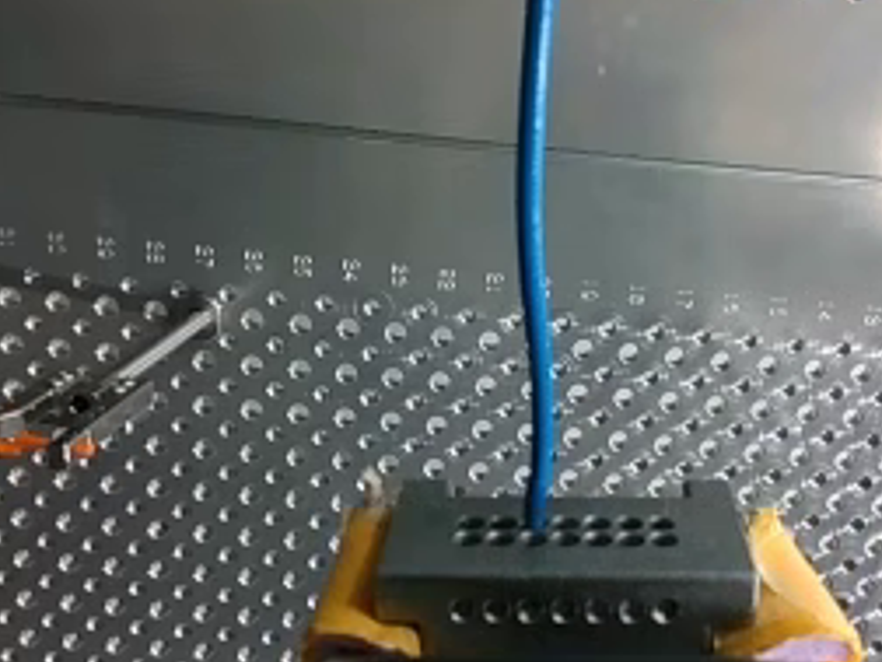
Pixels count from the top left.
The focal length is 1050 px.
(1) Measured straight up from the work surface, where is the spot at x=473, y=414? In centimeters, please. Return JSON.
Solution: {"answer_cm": 0.0}
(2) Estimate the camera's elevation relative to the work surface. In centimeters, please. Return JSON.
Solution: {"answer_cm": 43.2}
